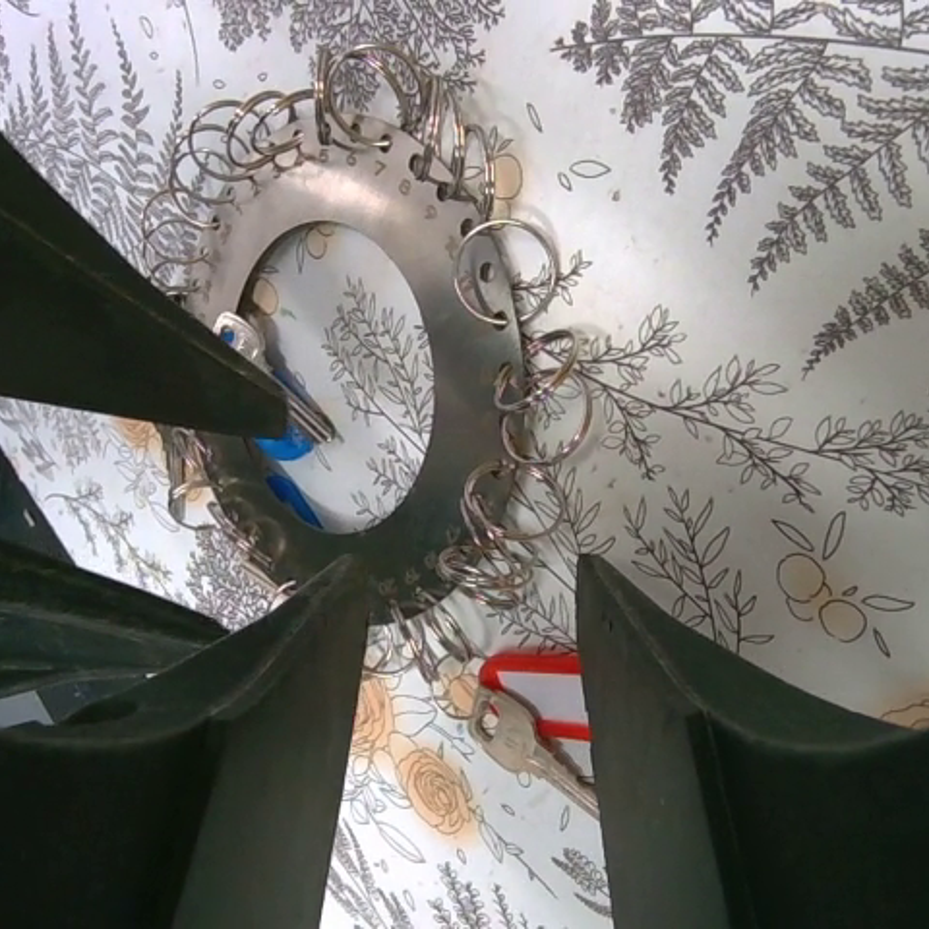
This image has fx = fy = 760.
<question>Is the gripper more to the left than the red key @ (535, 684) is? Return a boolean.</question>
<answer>True</answer>
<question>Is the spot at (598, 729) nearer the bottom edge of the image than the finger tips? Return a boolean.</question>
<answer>True</answer>
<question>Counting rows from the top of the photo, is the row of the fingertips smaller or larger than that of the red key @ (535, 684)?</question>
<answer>Smaller</answer>
